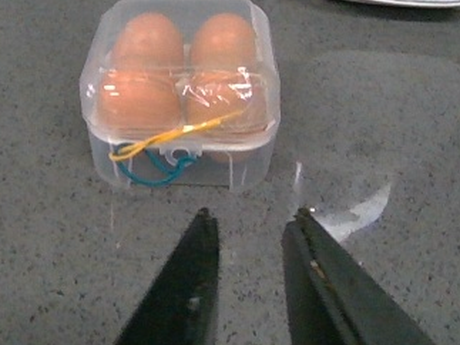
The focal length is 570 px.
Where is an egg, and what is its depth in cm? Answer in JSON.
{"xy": [225, 37], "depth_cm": 30.0}
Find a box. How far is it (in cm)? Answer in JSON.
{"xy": [181, 71], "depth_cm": 28.9}
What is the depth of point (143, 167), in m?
0.287
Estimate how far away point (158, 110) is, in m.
0.273
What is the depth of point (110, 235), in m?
0.270
